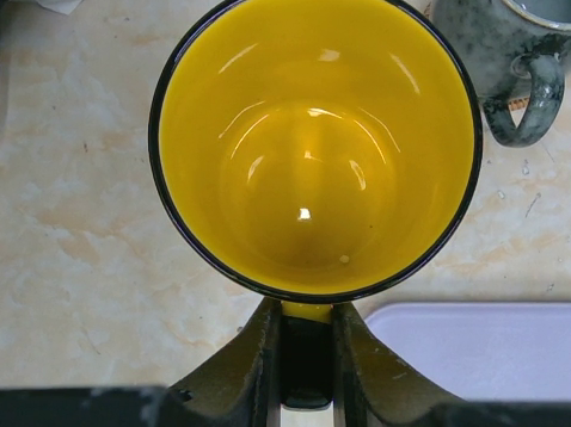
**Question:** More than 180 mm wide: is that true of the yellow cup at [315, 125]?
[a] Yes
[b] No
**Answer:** b

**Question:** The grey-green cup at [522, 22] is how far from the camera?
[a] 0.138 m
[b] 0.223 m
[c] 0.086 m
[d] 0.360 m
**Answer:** b

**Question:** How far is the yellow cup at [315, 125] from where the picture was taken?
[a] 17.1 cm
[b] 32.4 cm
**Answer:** a

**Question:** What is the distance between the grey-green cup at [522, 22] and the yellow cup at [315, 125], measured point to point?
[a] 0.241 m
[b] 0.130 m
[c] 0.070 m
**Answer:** b

